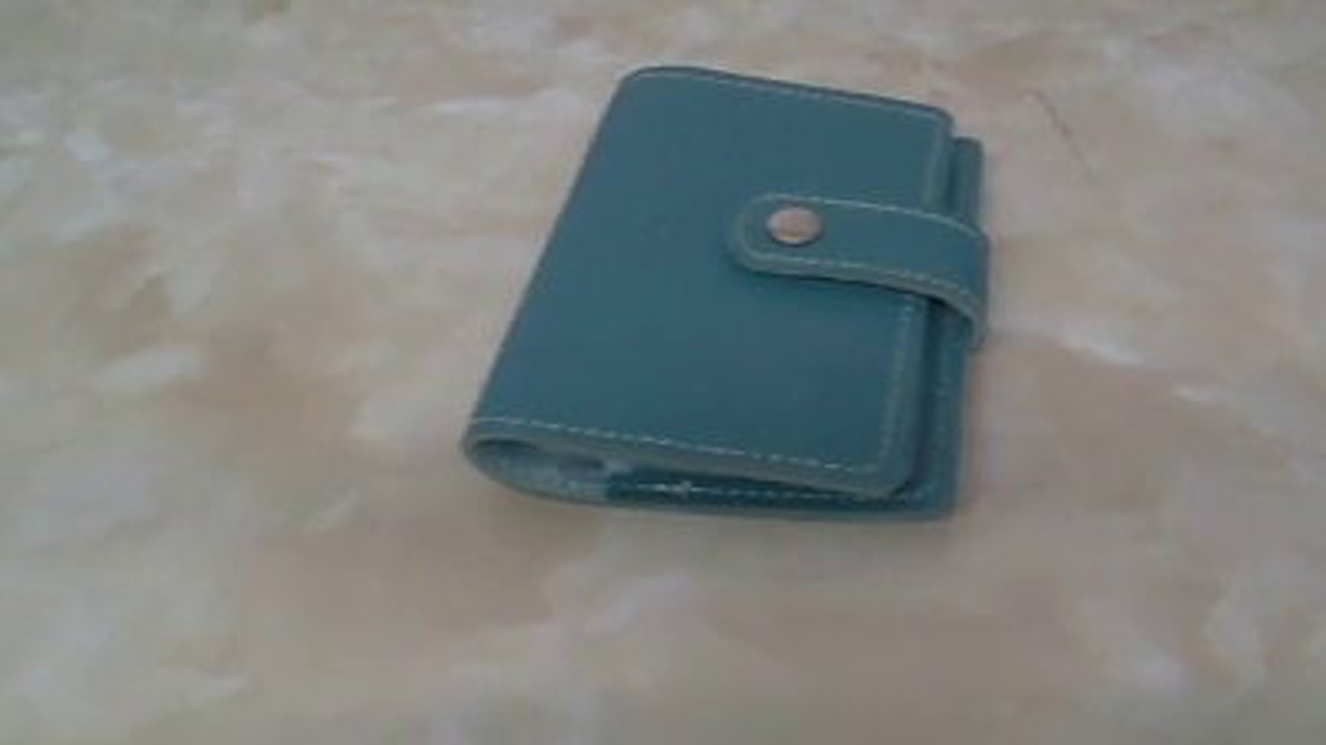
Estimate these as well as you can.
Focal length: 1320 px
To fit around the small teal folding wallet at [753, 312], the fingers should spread 0.080 m.
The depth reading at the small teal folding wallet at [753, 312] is 0.230 m.
